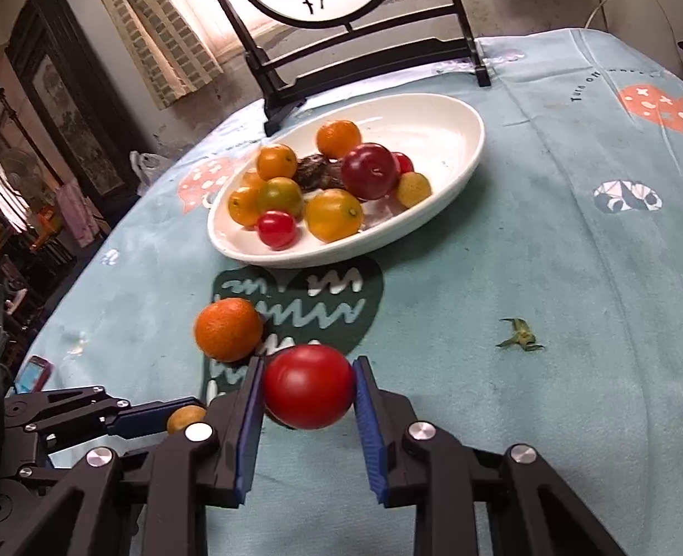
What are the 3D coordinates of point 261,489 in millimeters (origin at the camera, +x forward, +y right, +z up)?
(144, -38, -106)

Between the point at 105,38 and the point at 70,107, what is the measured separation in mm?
392

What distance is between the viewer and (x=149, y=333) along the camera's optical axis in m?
0.274

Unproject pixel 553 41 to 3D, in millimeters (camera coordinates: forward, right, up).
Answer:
(398, 378, 404)

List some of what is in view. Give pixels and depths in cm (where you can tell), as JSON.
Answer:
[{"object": "red tomato", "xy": [308, 386], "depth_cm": 10.2}, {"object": "plate", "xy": [460, 152]}, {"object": "green stem scrap", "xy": [518, 337], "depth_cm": 14.7}]

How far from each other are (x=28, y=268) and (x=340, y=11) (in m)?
4.208

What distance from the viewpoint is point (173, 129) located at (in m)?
1.397

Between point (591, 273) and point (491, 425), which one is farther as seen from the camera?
point (591, 273)

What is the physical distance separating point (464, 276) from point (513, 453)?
13.0 centimetres

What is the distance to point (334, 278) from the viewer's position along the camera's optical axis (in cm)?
22.9

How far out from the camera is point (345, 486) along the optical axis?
0.439 ft

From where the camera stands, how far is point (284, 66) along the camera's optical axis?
1.065 meters

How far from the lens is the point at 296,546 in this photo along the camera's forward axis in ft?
0.385

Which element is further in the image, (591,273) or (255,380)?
(591,273)

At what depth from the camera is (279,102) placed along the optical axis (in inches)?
21.04

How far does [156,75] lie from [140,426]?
1261 millimetres

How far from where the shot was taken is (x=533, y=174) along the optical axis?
0.216 m

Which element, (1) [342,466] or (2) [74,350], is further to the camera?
(2) [74,350]
